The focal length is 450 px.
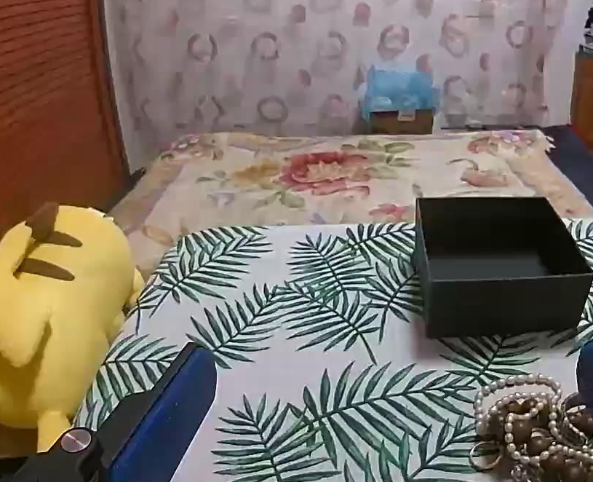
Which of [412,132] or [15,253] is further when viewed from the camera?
[412,132]

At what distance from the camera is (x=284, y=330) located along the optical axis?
14.15 inches

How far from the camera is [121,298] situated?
2.339ft

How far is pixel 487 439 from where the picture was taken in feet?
0.797

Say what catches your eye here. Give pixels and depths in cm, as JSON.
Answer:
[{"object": "yellow plush toy", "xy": [34, 328], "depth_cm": 49.9}]

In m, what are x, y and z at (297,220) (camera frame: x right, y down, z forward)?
(0.001, -0.048, 1.076)

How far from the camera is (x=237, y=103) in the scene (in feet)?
7.207

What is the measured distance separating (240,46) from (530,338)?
207.3 centimetres

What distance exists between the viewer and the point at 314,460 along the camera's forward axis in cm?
25.4

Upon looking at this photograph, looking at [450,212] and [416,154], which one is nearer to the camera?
[450,212]

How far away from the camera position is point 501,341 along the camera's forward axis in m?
0.311

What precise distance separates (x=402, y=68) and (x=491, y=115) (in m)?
0.527

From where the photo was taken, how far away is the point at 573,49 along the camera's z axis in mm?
1886

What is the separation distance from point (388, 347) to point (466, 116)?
6.839ft

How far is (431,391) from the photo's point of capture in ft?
0.938

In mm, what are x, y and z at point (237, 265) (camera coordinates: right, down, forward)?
(-60, 24, 448)

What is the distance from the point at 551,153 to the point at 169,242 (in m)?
1.199

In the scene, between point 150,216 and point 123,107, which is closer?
point 150,216
